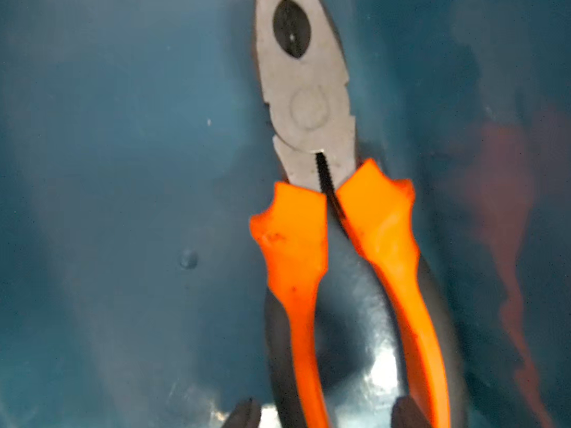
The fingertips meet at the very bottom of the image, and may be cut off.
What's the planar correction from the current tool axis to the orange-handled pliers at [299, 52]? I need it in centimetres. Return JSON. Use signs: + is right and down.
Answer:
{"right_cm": -0.5, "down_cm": -8.3}
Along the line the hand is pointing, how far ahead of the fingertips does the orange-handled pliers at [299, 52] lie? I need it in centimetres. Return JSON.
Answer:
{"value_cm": 3.5}
